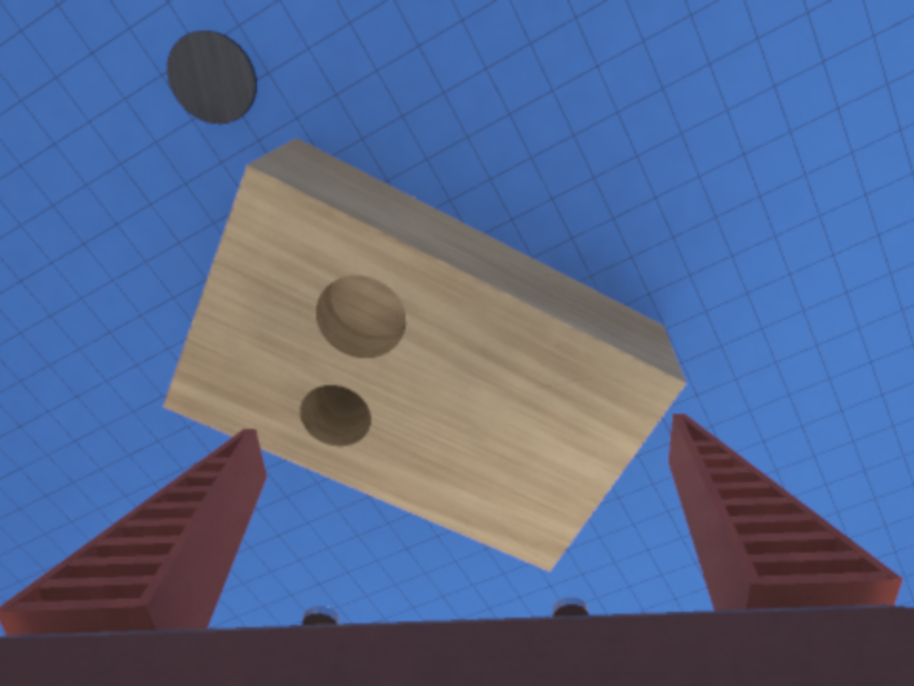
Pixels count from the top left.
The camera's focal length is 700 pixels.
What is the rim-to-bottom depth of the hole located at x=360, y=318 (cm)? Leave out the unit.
1.3
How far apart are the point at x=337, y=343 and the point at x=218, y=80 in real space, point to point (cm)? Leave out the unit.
7.4
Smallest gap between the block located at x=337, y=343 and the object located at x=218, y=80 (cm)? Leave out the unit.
1.3
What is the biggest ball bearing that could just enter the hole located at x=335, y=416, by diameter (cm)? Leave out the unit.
1.9
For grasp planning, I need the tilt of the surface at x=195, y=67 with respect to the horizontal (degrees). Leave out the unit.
0
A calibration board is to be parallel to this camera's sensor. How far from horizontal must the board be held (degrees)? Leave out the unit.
26
